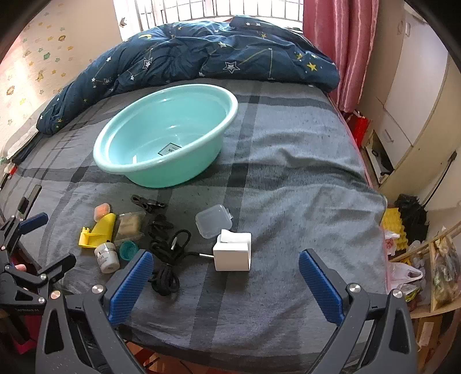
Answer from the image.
Question: To describe the teal plastic basin seen at [165, 138] compared to the white charger cube seen at [232, 256] in real life, which word is accurate, smaller or bigger? Answer in JSON.
Answer: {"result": "bigger"}

Question: Would the white charger cube seen at [232, 256] slide through a gap that the teal plastic basin seen at [165, 138] only barely fits through? Answer in JSON.
Answer: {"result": "yes"}

